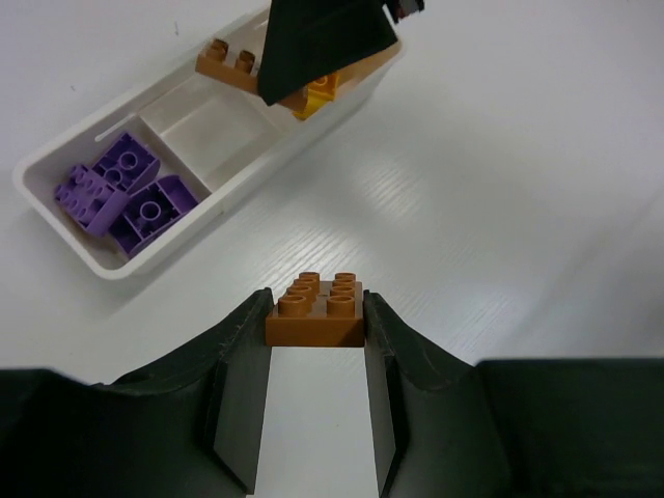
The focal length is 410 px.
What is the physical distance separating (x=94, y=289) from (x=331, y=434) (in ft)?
0.687

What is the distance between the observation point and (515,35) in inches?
17.32

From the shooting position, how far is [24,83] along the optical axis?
0.317 m

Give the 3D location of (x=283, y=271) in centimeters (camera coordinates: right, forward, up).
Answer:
(-4.3, 33.3, -1.8)

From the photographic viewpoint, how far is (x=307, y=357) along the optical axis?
1.060 ft

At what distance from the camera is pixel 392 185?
0.370 m

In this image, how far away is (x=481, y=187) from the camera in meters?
0.391

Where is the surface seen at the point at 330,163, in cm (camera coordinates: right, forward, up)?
(-0.5, 36.1, 7.6)

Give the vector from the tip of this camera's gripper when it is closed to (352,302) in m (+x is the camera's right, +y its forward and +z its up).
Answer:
(0.012, -0.013, 0.001)

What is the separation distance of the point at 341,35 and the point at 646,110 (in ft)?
1.449

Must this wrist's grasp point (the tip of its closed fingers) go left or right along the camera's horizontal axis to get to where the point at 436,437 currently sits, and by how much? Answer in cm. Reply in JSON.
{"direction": "right", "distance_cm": 2.0}

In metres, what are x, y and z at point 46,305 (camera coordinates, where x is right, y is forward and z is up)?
(-0.209, 0.290, -0.040)

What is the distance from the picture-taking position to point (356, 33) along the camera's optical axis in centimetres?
20.1

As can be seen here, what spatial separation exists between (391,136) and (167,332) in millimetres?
257

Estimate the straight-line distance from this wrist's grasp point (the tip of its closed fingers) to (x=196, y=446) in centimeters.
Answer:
8.5

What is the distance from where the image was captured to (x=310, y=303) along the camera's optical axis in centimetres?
14.6

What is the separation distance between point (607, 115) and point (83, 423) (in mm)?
546

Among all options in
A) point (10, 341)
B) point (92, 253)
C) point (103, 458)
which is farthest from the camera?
point (10, 341)

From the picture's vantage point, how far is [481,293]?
369mm

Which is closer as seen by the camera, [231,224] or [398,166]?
[231,224]

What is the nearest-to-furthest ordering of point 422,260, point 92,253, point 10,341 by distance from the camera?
1. point 92,253
2. point 10,341
3. point 422,260

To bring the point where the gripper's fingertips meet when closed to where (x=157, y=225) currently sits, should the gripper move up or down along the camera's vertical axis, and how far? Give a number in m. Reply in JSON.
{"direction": "up", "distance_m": 0.035}

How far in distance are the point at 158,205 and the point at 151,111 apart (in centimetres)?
7.7

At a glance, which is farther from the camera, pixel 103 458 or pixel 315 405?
pixel 315 405

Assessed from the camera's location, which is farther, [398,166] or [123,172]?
[398,166]

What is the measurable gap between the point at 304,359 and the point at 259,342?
8.29 inches

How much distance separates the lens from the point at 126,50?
341 millimetres
